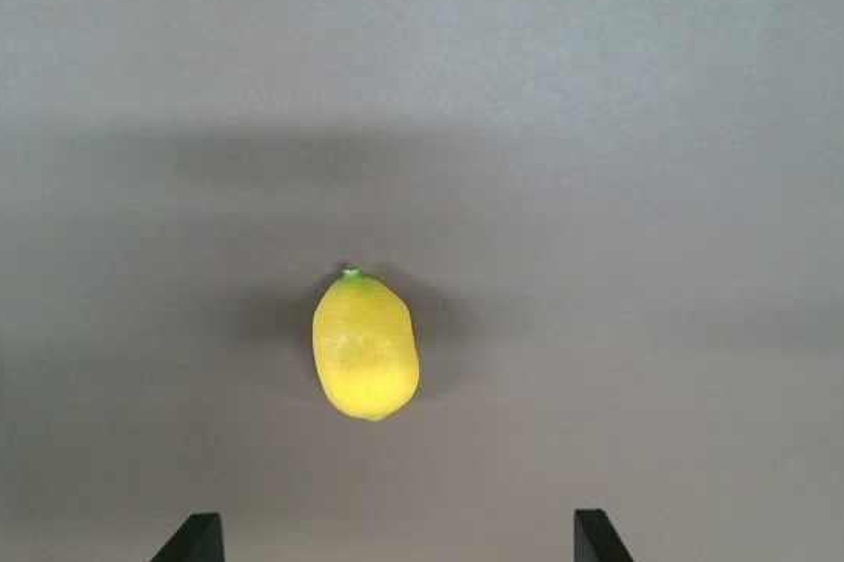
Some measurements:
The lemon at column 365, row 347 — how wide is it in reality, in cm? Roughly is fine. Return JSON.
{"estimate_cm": 6}
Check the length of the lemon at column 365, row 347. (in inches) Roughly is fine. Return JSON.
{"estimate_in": 4}
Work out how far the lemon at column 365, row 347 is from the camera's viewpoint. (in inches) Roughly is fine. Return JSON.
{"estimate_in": 13}
